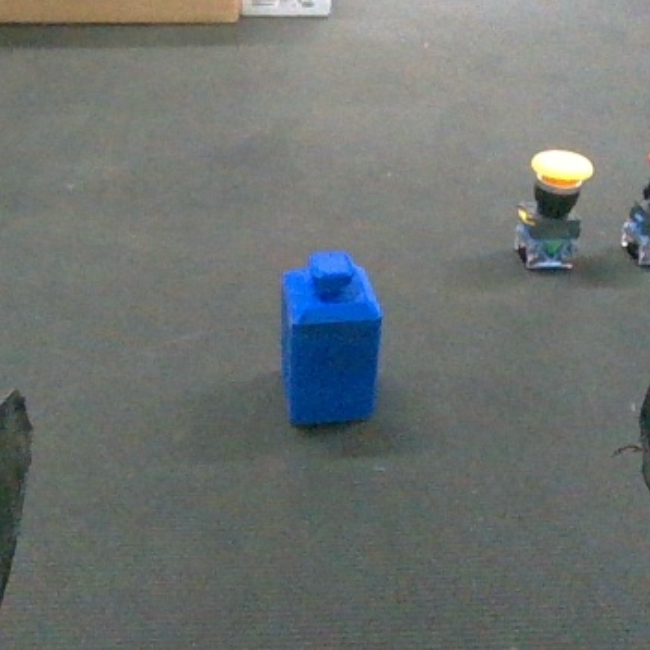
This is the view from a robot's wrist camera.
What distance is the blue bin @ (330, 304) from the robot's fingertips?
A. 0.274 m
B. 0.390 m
A
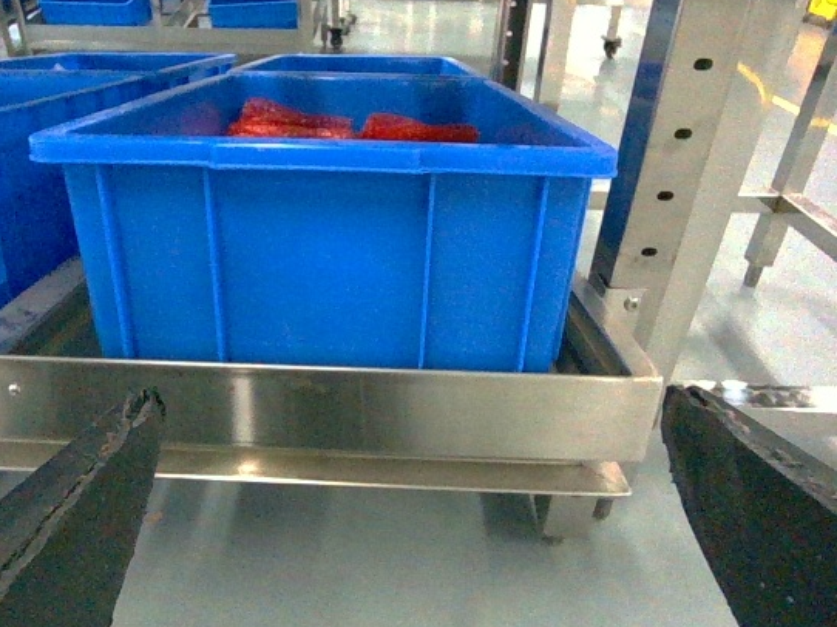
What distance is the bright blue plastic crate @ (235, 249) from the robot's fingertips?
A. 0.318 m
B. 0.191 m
A
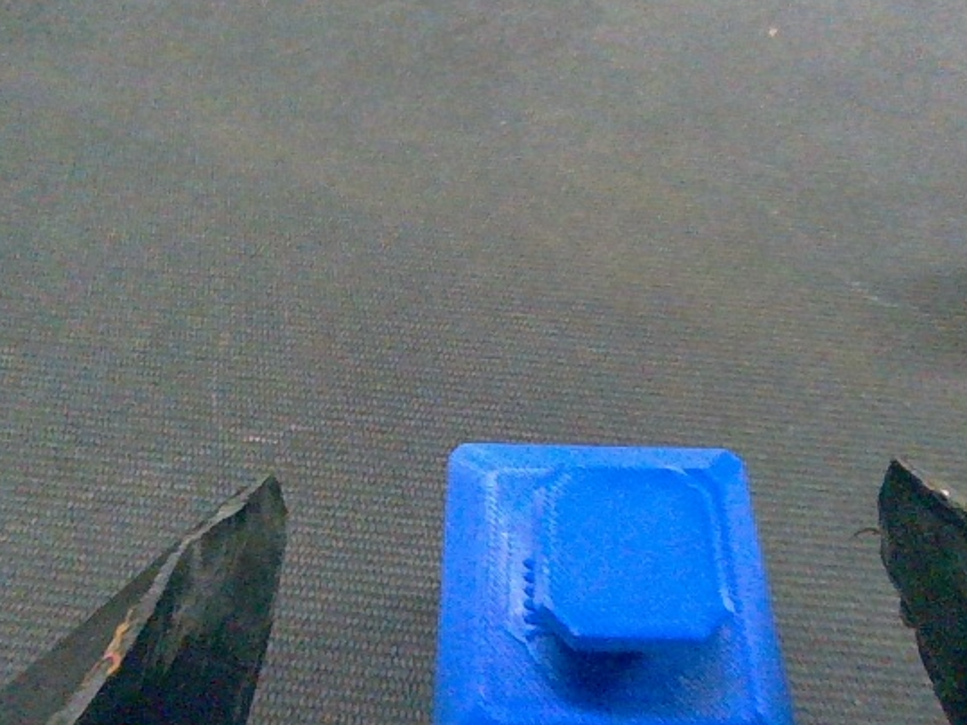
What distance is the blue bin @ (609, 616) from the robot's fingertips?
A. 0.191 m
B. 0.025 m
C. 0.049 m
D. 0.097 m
B
